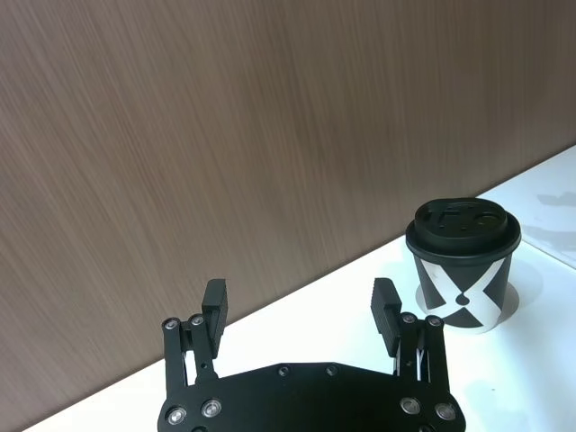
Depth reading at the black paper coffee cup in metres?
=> 0.276
